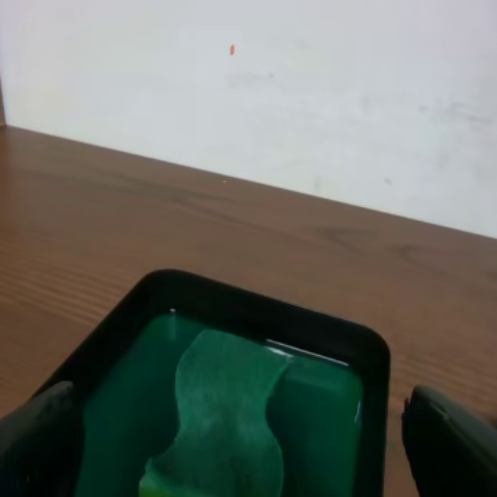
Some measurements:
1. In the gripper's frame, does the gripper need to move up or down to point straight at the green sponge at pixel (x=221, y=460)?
Down
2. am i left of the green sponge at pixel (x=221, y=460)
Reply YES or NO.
NO
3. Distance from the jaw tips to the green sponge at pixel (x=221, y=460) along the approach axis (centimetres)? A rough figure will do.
Around 9 centimetres
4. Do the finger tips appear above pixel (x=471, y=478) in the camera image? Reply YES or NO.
YES
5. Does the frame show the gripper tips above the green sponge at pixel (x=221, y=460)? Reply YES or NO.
YES
